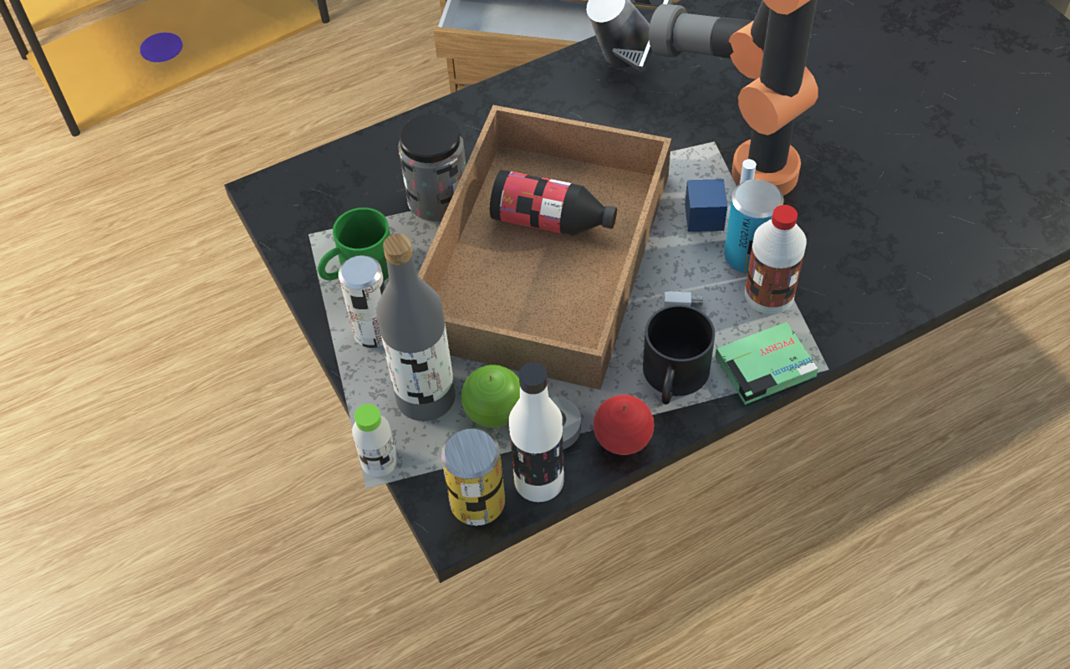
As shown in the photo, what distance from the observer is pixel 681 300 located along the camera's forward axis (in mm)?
1660

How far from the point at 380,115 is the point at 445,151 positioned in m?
1.256

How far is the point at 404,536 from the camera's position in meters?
2.252

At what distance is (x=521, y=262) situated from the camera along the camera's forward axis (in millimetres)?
1718

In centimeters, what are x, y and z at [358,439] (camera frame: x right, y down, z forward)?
(-20.7, 12.3, 147.5)

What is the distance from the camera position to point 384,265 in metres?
1.690

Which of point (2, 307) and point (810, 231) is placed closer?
point (810, 231)

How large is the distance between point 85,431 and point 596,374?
1.259m

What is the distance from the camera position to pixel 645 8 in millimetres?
2530

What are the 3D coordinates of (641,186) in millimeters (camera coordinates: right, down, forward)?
(152, -211, 1792)

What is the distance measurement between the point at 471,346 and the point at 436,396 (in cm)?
9.5

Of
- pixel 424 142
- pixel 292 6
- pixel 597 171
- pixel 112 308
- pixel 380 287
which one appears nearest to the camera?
pixel 380 287

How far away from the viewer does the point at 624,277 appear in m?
1.606

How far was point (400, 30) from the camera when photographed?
3.039 metres

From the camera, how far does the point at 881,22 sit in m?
1.982

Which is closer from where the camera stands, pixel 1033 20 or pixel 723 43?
pixel 723 43

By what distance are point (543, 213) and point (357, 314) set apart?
0.973ft

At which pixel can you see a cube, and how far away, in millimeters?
(705, 205), 1705 millimeters
